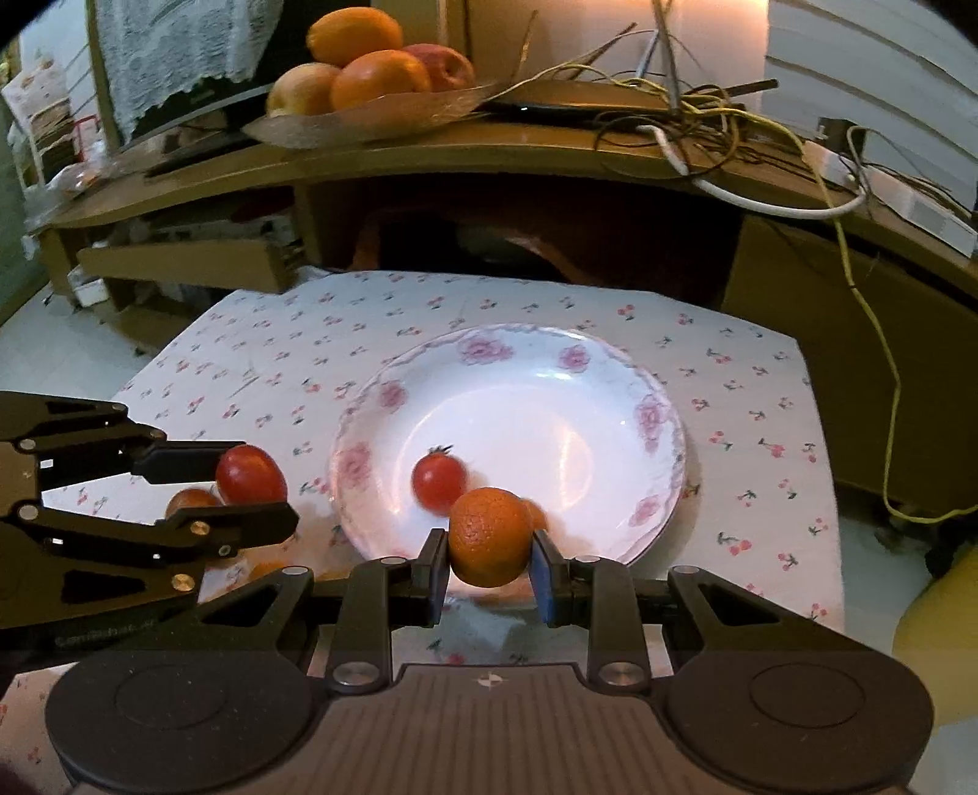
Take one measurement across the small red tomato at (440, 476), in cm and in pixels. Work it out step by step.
Real size ≈ 2.9 cm
Endpoints: (420, 505), (455, 457)
Size in pixels = √((455 − 420)² + (505 − 457)²) = 59 px
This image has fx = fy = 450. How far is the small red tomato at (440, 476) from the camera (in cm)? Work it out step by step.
Distance = focal length × real size ÷ size in pixels = 450 × 2.9 ÷ 59 = 22.1 cm
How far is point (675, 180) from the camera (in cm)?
26.0
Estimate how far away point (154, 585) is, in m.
0.088
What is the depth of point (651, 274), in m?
0.411
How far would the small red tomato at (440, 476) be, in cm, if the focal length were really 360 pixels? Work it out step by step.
Distance = focal length × real size ÷ size in pixels = 360 × 2.9 ÷ 59 = 17.7 cm
